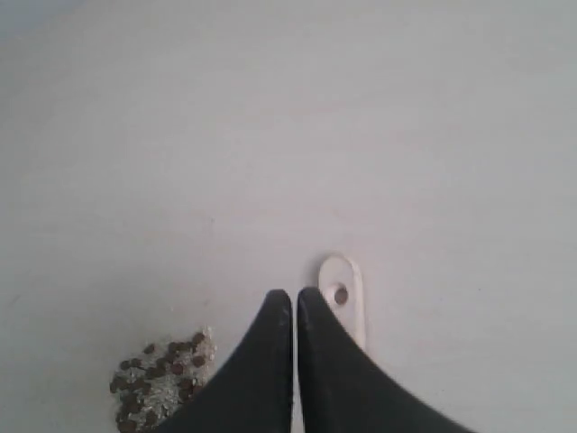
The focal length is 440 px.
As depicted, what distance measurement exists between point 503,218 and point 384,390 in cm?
18.9

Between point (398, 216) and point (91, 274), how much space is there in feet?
0.956

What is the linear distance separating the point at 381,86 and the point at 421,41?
0.036m

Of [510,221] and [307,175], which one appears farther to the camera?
[307,175]

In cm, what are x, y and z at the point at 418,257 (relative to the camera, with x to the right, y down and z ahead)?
(7.4, 3.3, 25.1)

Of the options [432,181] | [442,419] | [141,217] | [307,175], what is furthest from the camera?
[141,217]

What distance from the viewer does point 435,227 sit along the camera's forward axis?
0.822 feet

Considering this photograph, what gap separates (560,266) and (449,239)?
0.172 feet

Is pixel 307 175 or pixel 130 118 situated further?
pixel 130 118

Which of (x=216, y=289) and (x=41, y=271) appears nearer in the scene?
(x=216, y=289)

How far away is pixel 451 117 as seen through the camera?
0.856 feet

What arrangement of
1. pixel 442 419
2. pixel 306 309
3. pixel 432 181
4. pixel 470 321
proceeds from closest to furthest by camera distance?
pixel 442 419
pixel 306 309
pixel 470 321
pixel 432 181

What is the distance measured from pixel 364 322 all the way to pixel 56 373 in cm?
29.6

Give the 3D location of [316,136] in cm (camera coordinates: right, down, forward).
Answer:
(2.1, -4.4, 31.2)

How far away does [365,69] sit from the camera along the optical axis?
303 millimetres

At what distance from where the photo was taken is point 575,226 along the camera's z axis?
0.214 meters

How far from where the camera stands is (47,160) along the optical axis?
1.697ft

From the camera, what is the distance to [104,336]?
1.236ft

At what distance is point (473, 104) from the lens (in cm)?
25.5

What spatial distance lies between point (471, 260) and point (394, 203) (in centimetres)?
5.5

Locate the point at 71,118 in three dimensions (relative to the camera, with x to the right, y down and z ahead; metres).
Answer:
(-0.246, -0.092, 0.513)

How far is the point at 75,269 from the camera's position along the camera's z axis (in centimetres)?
42.6

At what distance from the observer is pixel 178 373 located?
1.034 ft
